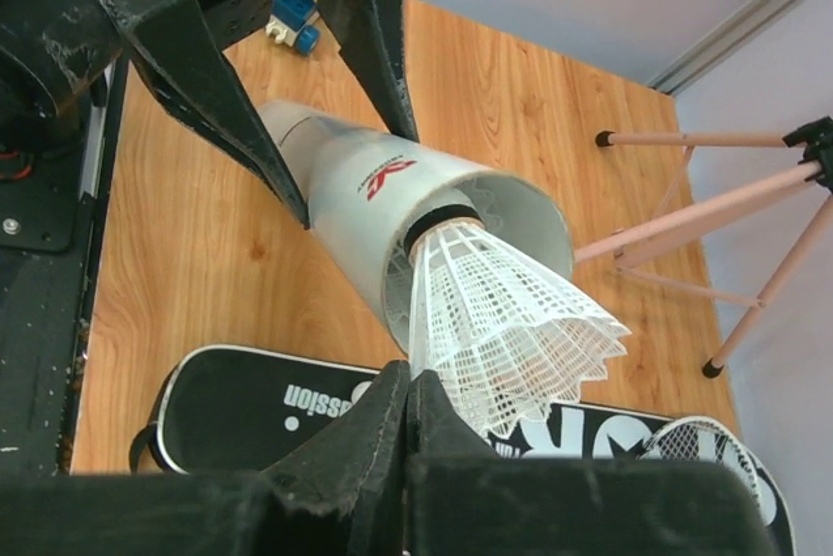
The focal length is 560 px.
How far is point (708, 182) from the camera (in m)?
0.794
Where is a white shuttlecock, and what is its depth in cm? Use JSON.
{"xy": [513, 336], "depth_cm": 14.4}
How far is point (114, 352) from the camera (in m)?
0.406
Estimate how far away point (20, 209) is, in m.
0.397
